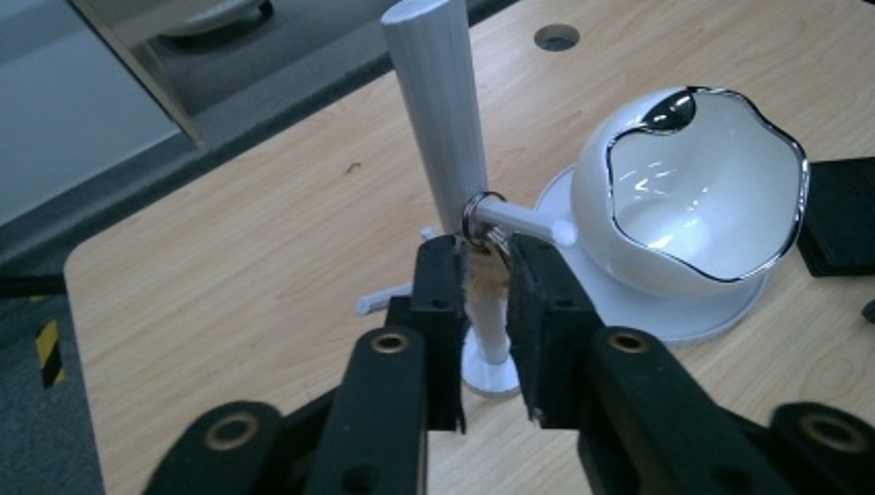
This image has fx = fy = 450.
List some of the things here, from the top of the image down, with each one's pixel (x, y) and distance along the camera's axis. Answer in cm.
white bowl: [688, 190], 33.1 cm
white saucer: [671, 320], 29.9 cm

